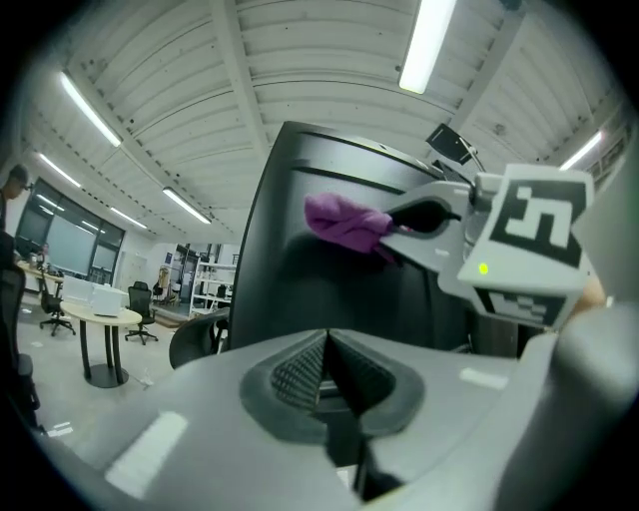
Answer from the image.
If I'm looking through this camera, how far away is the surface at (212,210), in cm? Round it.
273cm
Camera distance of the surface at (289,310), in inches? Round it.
7in
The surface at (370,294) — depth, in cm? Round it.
20cm
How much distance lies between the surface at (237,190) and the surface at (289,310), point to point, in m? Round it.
2.73m
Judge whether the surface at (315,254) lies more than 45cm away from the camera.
no
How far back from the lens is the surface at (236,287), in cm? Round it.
17cm
